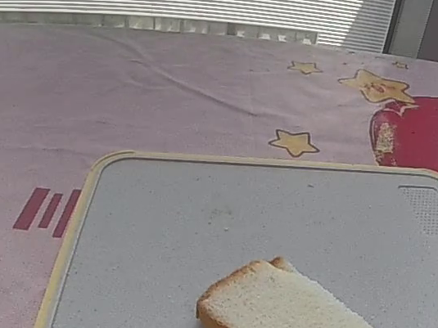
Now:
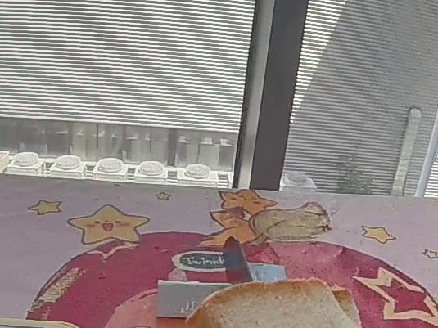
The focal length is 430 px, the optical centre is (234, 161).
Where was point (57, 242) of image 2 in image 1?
[345, 99]
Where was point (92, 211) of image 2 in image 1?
[352, 74]
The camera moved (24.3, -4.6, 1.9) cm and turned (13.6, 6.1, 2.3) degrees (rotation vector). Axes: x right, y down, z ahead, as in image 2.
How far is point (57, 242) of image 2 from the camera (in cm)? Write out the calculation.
In image 1: (345, 99)
Lens distortion: too large to triangulate
Depth ≈ 41.1 cm
